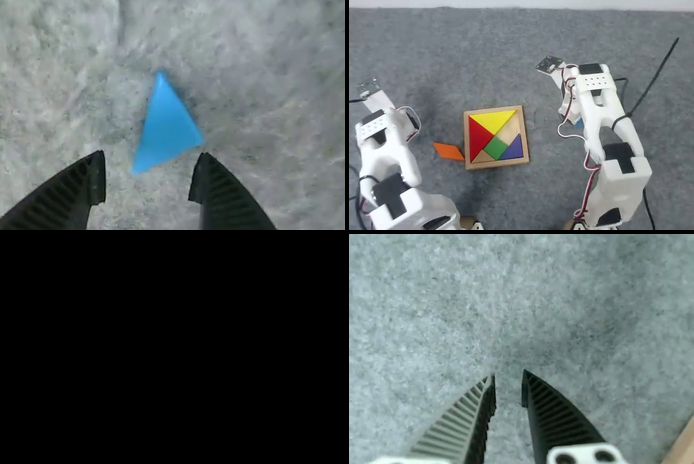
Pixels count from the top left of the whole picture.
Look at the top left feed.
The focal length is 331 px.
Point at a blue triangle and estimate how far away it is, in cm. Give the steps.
Pixel: (166, 127)
Edge pixels: (145, 121), (201, 135)
Span in pixels = sqrt((201 - 145)**2 + (135 - 121)**2) = 58 px
Actual span ~ 2.4 cm
Distance = focal length * actual span / span in pixels = 331 * 2.4 / 58 = 13.7 cm
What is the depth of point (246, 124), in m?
0.139
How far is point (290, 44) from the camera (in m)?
0.125
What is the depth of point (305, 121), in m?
0.138
